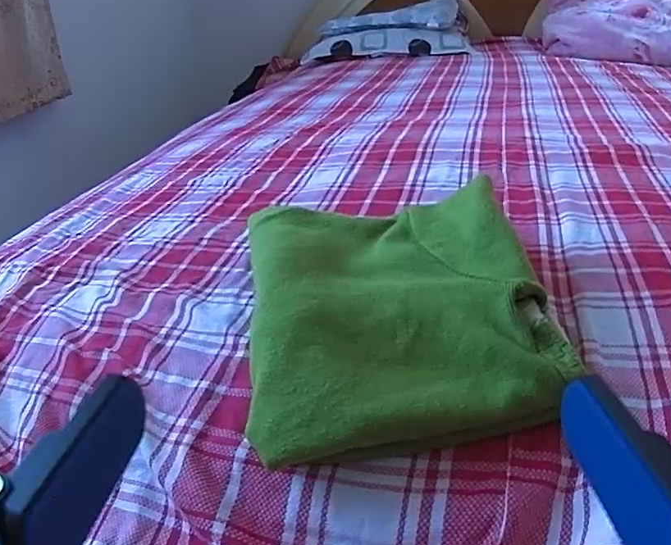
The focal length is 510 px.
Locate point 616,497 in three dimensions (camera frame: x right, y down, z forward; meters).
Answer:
(0.053, 0.044, 0.079)

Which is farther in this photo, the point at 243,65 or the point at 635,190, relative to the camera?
the point at 243,65

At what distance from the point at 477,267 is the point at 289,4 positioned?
203.7 cm

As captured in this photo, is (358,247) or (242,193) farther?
(242,193)

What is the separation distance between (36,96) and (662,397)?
5.320 ft

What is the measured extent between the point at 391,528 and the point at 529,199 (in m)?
0.422

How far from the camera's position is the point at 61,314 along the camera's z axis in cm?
45.6

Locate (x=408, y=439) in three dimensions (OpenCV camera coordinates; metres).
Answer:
(0.040, 0.095, 0.270)

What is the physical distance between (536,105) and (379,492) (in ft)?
2.815

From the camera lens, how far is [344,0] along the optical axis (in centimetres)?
187.1

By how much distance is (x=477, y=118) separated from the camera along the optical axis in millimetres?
839

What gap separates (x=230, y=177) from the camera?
0.738 meters

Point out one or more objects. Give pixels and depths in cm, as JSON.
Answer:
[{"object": "plaid sheet", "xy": [650, 184], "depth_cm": 53.8}, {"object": "green garment", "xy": [396, 324], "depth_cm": 32.4}]

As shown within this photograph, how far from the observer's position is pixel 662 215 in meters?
0.466

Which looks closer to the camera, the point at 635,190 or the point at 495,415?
the point at 495,415

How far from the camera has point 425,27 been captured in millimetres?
1564

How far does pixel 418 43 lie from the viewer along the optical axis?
5.167 ft

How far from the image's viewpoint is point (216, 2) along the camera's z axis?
2.061 meters
